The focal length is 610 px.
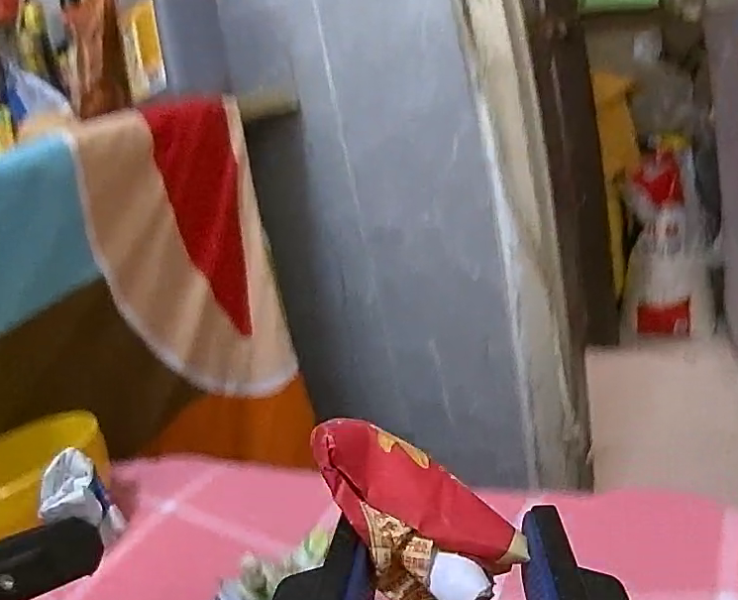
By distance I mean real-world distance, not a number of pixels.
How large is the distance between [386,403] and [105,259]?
1.367ft

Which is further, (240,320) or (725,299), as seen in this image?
(725,299)

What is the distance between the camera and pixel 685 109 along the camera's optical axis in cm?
126.7

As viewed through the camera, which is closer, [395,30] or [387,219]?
[395,30]

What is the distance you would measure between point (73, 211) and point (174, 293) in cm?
12.1

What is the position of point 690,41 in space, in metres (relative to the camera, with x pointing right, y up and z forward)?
(0.688, 0.597, 1.128)

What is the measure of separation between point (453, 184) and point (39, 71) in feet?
1.794

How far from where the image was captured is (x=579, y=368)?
2.379 ft

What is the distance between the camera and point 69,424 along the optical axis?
0.370 metres

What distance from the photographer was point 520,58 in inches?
22.12

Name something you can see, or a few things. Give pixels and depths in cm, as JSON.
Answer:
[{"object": "red wrapper", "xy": [418, 497], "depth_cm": 10.0}, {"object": "white wrapper", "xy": [76, 487], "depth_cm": 13.8}, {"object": "scraps", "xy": [250, 586], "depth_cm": 23.6}]

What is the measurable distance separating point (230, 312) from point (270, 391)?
0.083 metres

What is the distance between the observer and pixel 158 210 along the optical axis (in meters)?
0.458

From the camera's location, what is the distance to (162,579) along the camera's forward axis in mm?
280

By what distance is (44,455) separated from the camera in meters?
0.371

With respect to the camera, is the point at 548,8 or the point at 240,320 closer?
the point at 240,320

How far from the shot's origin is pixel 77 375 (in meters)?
0.415

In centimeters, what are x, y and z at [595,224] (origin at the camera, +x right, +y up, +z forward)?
(51.4, 18.0, 132.1)
